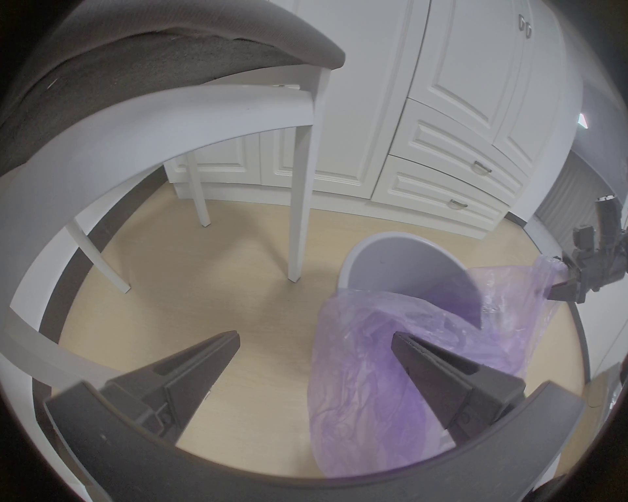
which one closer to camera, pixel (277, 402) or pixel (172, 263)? pixel (277, 402)
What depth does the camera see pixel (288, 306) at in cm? 38.3
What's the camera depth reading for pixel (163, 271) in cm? 38.1
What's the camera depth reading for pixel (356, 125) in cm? 40.9
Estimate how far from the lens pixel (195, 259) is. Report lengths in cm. 42.7
